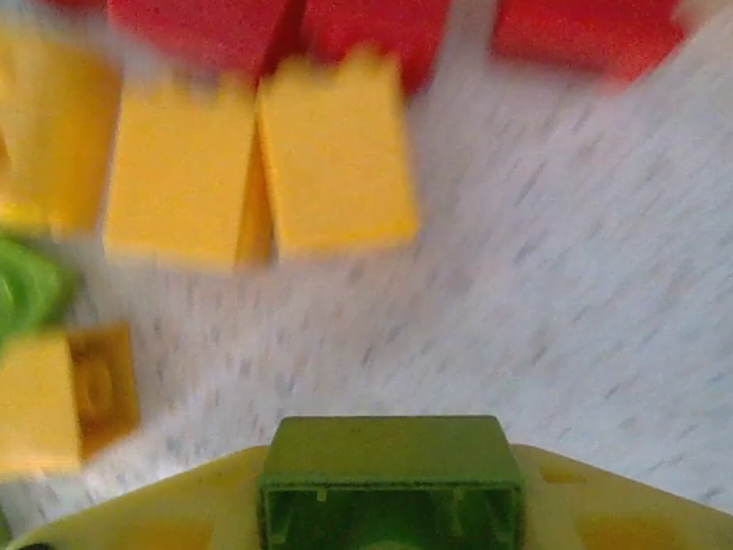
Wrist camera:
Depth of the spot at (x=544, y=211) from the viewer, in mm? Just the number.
166

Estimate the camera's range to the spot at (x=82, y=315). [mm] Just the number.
176

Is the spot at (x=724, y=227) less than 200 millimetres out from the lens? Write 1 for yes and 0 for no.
1

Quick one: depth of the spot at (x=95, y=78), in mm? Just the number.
159

